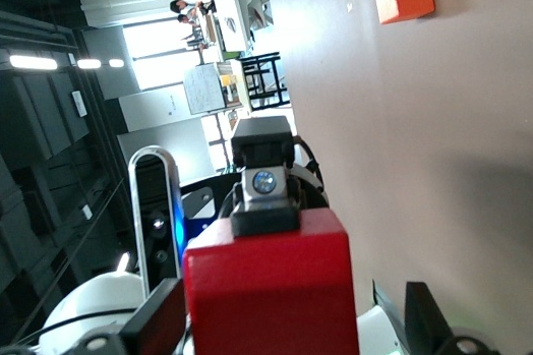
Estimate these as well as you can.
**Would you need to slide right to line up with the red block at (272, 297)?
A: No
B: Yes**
A

